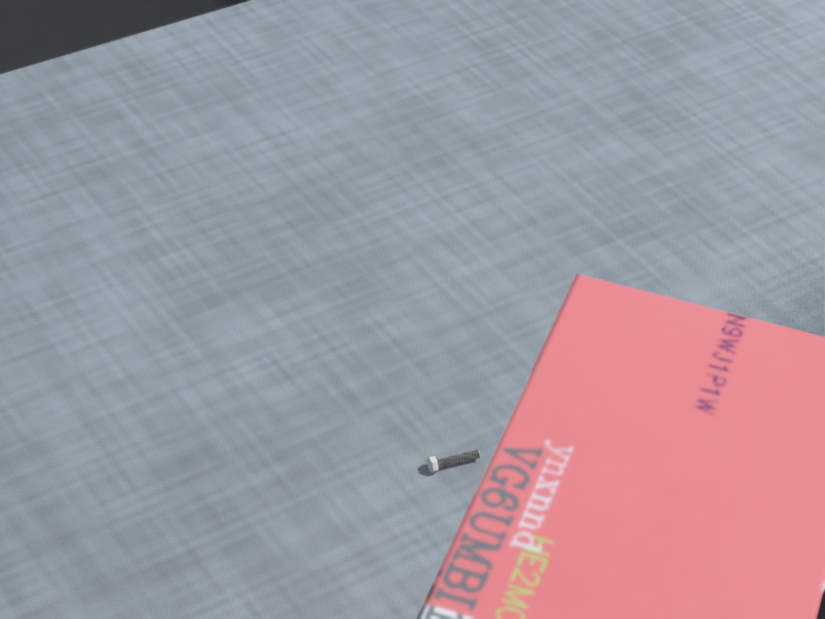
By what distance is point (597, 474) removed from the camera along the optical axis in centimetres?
31.9

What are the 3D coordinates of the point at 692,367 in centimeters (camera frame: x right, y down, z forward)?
(4.9, 1.0, 34.0)

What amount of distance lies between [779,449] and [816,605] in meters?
0.034

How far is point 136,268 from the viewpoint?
0.711 m

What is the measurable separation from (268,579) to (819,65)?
371 mm

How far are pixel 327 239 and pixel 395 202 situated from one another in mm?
35

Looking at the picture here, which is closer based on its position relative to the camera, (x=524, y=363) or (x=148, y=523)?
(x=148, y=523)

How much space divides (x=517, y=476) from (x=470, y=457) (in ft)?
1.066

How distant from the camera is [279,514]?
0.622 metres

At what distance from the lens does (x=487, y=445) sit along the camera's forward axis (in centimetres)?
65.0

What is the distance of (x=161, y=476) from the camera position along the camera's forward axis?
63.2cm

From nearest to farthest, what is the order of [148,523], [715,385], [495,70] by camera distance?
[715,385] < [148,523] < [495,70]

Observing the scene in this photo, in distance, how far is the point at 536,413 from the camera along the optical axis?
32.9 centimetres

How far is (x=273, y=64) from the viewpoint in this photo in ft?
2.680

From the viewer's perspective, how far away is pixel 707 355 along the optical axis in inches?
13.49

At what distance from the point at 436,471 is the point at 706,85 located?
0.259 m

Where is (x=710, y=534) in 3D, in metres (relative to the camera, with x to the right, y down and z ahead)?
(0.047, 0.036, 0.310)

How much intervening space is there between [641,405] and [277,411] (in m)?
0.337

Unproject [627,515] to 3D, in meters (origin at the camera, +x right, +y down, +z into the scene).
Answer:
(0.034, 0.033, 0.312)

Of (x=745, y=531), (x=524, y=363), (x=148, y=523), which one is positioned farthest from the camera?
(x=524, y=363)

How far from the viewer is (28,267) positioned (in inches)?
27.91

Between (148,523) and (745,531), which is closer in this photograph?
(745,531)

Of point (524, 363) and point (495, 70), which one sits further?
point (495, 70)
